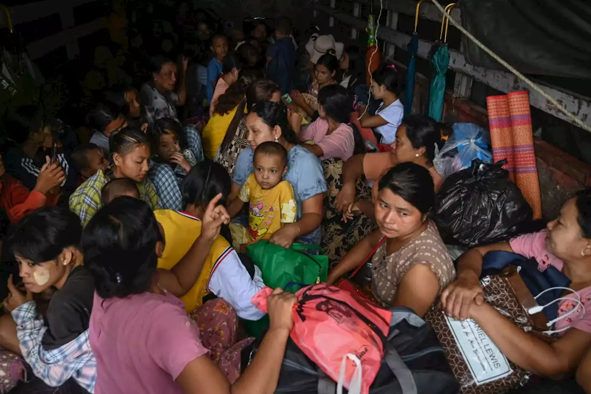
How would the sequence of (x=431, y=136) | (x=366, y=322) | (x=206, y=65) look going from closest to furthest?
1. (x=366, y=322)
2. (x=431, y=136)
3. (x=206, y=65)

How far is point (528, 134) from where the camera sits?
262 centimetres

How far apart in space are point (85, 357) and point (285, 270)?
39.4 inches

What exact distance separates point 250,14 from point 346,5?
3.62 metres

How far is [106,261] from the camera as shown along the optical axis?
1425 mm

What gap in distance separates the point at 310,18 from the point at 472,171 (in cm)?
941

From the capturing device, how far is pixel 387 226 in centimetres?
205

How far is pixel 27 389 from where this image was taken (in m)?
1.94

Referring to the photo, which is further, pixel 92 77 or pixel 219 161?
pixel 92 77

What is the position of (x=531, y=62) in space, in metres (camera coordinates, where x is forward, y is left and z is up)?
(2.18, -1.19, 0.68)

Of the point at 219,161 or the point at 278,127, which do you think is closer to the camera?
the point at 278,127

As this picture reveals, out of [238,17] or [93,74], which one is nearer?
[93,74]

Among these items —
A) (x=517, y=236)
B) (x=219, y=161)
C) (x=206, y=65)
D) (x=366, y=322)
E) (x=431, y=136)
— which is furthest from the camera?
(x=206, y=65)

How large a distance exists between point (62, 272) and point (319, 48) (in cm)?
469

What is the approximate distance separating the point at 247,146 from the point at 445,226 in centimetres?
163

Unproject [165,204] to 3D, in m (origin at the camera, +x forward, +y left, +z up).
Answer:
(3.06, 0.92, -0.06)

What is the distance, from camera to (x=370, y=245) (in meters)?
2.53

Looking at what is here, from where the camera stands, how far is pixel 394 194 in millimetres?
2021

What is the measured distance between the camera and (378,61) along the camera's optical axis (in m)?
5.10

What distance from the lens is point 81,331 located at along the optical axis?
171 cm

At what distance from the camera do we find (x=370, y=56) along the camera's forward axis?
16.2 ft

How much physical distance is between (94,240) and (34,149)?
217cm

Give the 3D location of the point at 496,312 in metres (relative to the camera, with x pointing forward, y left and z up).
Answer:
(1.78, -0.83, -0.47)
